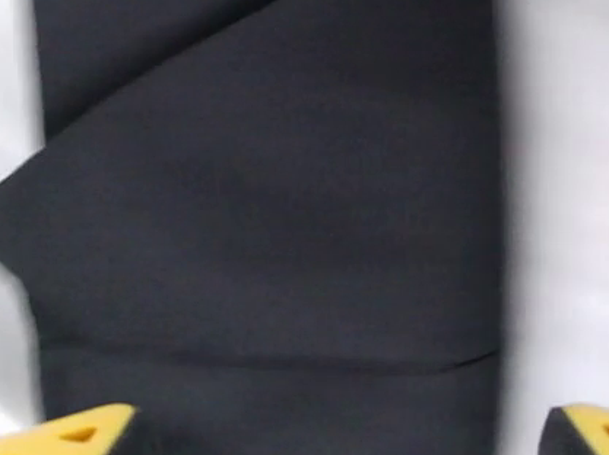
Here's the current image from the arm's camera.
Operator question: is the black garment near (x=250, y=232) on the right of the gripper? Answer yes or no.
no
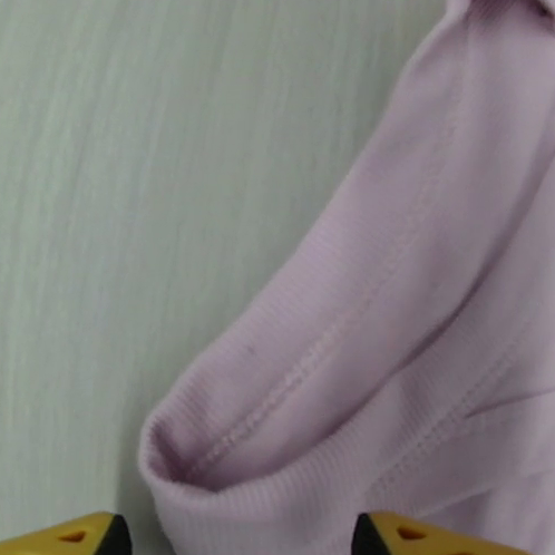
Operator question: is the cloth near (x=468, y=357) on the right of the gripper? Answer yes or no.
yes
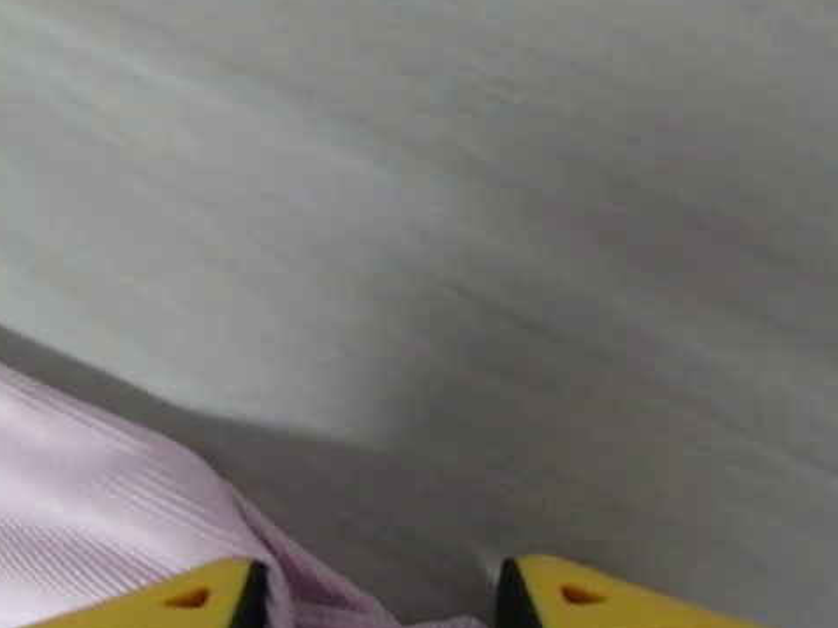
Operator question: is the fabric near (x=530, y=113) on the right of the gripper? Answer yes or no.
yes
